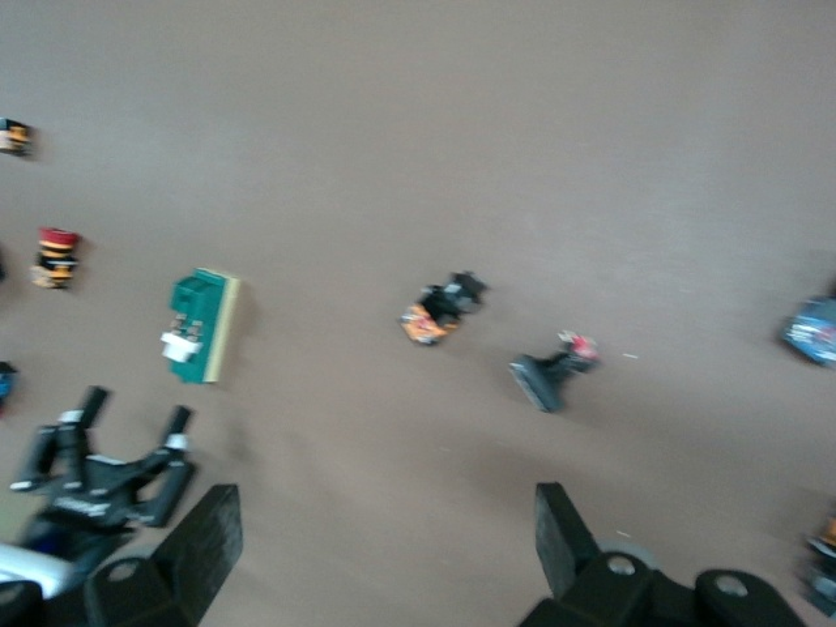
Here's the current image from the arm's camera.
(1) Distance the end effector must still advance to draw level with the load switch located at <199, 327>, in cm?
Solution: 37
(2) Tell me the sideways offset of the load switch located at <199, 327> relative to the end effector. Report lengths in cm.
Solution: left: 22
